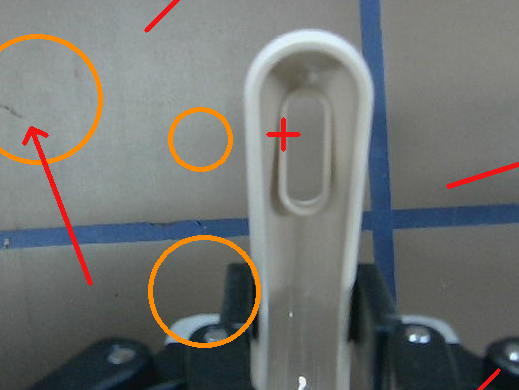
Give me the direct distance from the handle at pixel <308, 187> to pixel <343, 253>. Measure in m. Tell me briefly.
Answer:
Roughly 0.108 m.
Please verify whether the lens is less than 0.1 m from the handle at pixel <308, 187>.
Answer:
No
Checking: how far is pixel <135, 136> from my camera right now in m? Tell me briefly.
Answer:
Approximately 0.265 m.
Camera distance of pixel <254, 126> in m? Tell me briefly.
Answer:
Estimated at 0.135 m.
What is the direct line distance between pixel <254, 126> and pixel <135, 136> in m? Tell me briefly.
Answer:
Looks like 0.144 m.
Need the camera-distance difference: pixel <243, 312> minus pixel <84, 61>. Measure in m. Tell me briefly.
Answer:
Something like -0.141 m.
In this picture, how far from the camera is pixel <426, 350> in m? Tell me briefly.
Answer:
0.102 m from the camera.
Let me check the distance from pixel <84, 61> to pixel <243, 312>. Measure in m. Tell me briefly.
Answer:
It comes to 0.191 m.
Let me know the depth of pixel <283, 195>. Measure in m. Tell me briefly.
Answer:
Pixel <283, 195> sits about 0.149 m away.
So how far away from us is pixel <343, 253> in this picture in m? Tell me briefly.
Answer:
0.145 m or so.
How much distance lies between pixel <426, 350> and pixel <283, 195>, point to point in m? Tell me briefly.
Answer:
0.061 m or so.
